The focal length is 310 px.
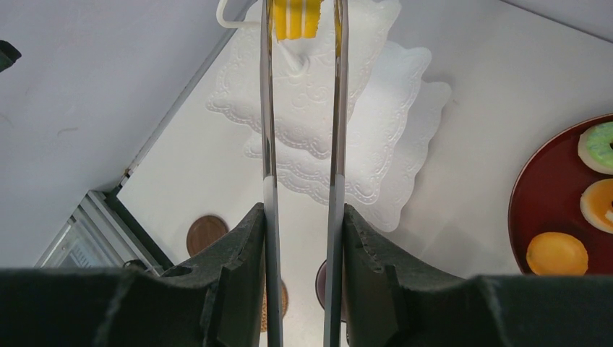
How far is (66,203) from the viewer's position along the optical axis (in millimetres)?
670

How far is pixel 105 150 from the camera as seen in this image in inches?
26.17

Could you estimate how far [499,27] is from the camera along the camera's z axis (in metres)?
0.484

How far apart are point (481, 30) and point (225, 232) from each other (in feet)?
1.790

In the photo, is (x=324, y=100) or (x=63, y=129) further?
(x=63, y=129)

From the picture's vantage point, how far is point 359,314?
0.301ft

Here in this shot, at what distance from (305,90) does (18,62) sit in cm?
48.4

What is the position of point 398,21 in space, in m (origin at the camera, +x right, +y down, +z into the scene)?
(0.156, -0.266, 0.541)

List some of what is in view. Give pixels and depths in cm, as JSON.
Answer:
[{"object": "green pastry", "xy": [598, 144], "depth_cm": 39.0}, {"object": "dark red round tray", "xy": [549, 209], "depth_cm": 41.4}, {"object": "yellow pastry", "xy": [295, 17], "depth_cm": 20.3}, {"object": "white three-tier stand", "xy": [365, 119], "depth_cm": 38.6}]

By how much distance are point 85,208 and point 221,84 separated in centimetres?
57.9

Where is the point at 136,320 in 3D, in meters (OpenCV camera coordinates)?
(-0.020, 0.017, 0.036)

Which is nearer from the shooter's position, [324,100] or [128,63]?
[324,100]

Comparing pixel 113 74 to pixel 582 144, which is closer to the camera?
pixel 582 144

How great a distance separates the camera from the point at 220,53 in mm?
656

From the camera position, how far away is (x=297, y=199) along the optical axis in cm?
53.7

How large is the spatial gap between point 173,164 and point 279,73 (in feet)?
1.392

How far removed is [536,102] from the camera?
448 millimetres

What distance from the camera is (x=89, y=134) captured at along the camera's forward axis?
619 mm
